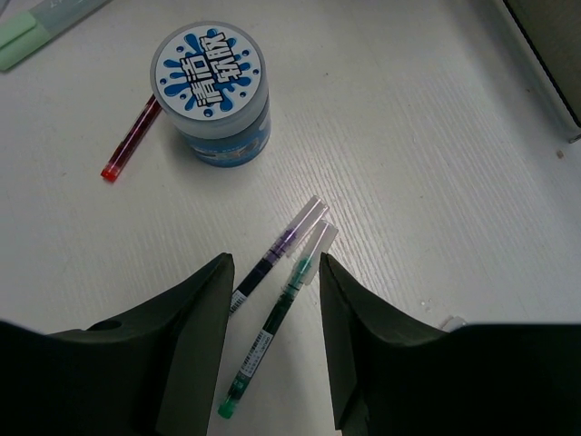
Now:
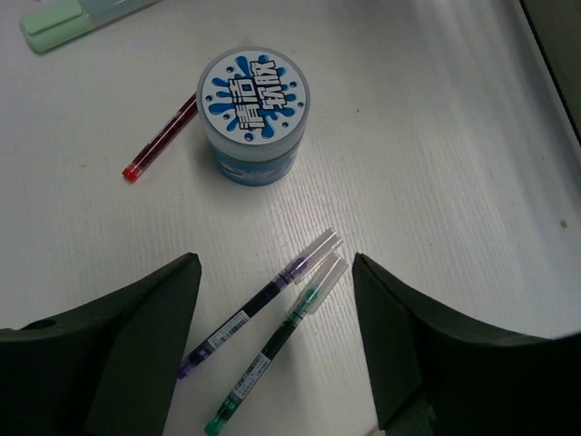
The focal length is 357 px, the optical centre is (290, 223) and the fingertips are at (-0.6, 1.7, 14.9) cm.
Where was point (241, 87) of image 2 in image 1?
[194, 65]
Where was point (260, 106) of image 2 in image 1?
[215, 80]
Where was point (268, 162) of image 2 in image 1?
[235, 136]
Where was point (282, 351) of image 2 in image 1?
[282, 327]
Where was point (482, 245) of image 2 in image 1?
[475, 190]
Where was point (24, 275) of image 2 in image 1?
[24, 288]
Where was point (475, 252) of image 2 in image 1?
[469, 198]
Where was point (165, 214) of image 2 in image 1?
[149, 209]
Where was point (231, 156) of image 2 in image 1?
[198, 137]
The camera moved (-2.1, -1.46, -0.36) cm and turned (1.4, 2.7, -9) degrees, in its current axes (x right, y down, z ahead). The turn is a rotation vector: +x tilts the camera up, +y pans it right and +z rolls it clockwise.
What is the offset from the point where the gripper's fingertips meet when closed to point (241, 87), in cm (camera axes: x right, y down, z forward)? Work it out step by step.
Match in image 1: (194, 65)
Lens distortion: small
Without the rotation = (194, 65) rotated by (-1.4, -2.7, 9) degrees = (202, 59)
Disparity in x = 202 - 241 = -39 px
Pixels from centre = 202 - 290 = -88 px
Depth = (focal length * move right - pixels from centre * move ahead) / disparity = (357 * (-2.1) - (-88) * (-0.36)) / (-39) = (-749.7 - 31.68) / (-39) = -781.38 / (-39) = 20.0 cm
Right of the camera = (x - centre x) * depth / focal length = (241 - 290) * 20.0 / 357 = -2.7 cm
Down from the camera = (y - centre y) * depth / focal length = (87 - 223) * 20.0 / 357 = -7.6 cm
From the fingertips = (right, down, depth) - fingertips = (-2.7, -7.6, 20.0) - (-0.6, 1.7, 14.9) = (-2.1, -9.3, 5.1) cm
Between the fingers? no
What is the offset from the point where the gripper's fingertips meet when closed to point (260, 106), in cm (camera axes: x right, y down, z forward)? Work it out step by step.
Match in image 1: (215, 80)
Lens distortion: small
Without the rotation = (215, 80) rotated by (-1.4, -2.7, 9) degrees = (221, 77)
Disparity in x = 221 - 260 = -39 px
Pixels from centre = 221 - 290 = -69 px
Depth = (focal length * move right - pixels from centre * move ahead) / disparity = (357 * (-2.1) - (-69) * (-0.36)) / (-39) = (-749.7 - 24.84) / (-39) = -774.54 / (-39) = 19.9 cm
Right of the camera = (x - centre x) * depth / focal length = (260 - 290) * 19.9 / 357 = -1.7 cm
Down from the camera = (y - centre y) * depth / focal length = (106 - 223) * 19.9 / 357 = -6.5 cm
From the fingertips = (right, down, depth) - fingertips = (-1.7, -6.5, 19.9) - (-0.6, 1.7, 14.9) = (-1.1, -8.2, 5.0) cm
Between the fingers? no
